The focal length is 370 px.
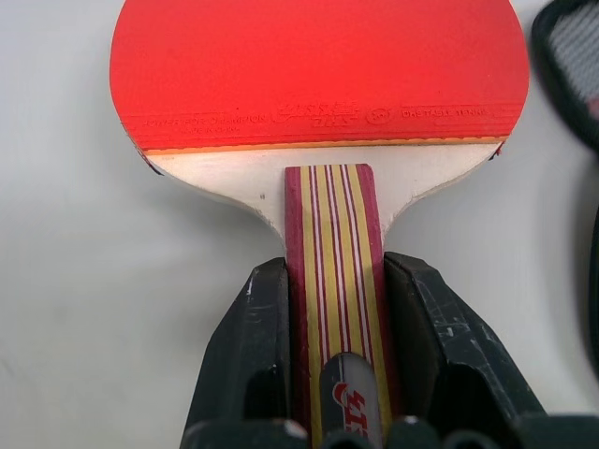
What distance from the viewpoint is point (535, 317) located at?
0.14 metres

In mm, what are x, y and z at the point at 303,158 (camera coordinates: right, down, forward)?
(1, -22, 117)

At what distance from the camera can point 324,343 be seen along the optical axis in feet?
0.27

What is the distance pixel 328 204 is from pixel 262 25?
0.07 metres

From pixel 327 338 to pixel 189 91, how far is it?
0.09 metres

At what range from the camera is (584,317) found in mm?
130

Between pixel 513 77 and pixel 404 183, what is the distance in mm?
58

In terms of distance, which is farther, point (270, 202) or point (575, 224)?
point (575, 224)

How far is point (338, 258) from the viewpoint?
0.306 feet

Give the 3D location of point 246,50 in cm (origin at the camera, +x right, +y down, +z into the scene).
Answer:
(-1.8, -6.1, 12.4)

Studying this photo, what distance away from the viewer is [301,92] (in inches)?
4.78

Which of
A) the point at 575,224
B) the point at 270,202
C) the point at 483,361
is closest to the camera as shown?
the point at 483,361

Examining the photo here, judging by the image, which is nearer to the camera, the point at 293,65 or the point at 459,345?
the point at 459,345

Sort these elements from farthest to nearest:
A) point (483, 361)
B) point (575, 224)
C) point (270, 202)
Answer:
point (575, 224)
point (270, 202)
point (483, 361)

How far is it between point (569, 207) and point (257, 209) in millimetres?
135

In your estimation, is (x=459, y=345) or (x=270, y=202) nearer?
(x=459, y=345)

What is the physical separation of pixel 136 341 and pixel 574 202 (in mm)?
185

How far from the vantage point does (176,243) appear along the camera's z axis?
0.480 feet

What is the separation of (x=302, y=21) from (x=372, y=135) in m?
0.05

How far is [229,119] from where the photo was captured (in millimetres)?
120

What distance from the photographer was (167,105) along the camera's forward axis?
12.1 centimetres

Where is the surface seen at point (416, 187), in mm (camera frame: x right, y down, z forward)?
(36, -13, 115)

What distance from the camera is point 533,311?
0.14 m
